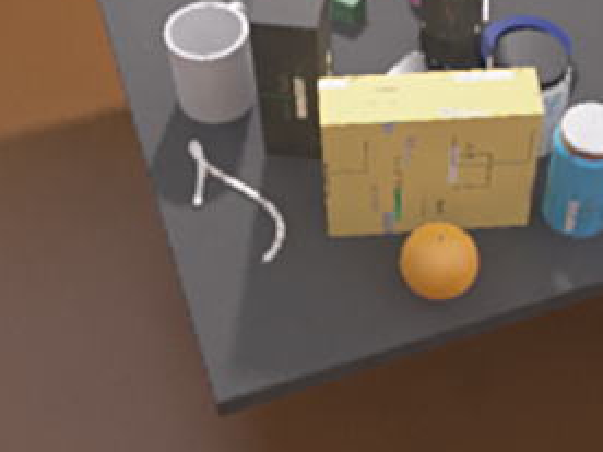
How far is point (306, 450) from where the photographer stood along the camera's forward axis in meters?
1.71

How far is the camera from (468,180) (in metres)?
1.09

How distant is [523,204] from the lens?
112.8 centimetres

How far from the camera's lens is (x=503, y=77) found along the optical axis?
104.6 cm

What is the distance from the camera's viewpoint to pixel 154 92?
1.30m

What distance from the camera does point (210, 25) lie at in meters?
1.26

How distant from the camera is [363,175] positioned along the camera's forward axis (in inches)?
42.70

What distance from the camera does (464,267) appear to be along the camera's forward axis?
3.487 ft

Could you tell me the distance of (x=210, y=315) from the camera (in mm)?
1117
